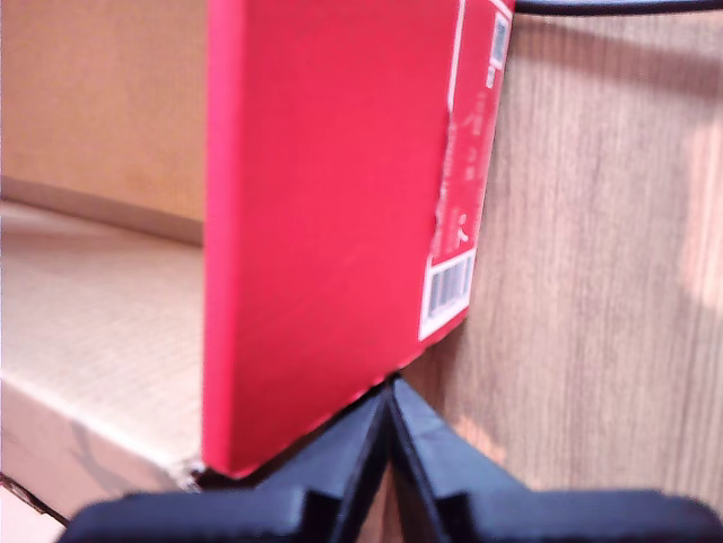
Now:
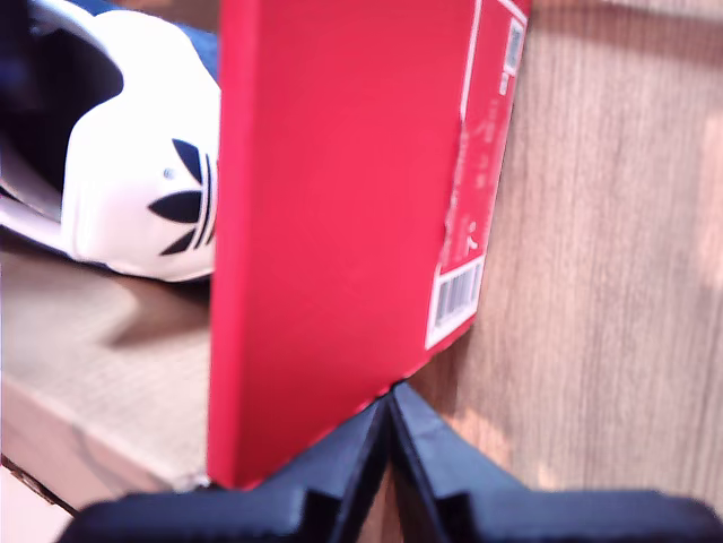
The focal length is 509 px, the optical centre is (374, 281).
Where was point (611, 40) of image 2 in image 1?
[589, 63]
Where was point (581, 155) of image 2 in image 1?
[561, 172]
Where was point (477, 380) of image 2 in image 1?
[464, 392]
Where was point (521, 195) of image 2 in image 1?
[504, 211]
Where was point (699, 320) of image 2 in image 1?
[678, 332]
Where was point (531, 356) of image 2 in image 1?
[516, 369]
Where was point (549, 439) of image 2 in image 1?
[535, 450]
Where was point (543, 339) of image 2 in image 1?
[528, 352]
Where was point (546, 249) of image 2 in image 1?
[529, 263]
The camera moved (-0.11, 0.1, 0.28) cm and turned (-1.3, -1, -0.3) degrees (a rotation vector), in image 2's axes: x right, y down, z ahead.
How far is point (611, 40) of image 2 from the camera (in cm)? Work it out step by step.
Same point in image 1: (589, 63)
Lens distortion: small
Corrected for the turn = (589, 63) rotated by (1.3, 1, 0.3) degrees = (603, 49)
Shift in y = 49 − 40 = 9 px, too small to triangulate
Depth ≈ 14.3 cm
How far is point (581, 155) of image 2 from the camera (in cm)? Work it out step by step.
Same point in image 1: (561, 172)
Lens distortion: small
Corrected for the turn = (561, 172) rotated by (1.3, 1, 0.3) degrees = (573, 160)
Shift in x = 573 − 581 = -8 px, too small to triangulate
Depth ≈ 15.2 cm
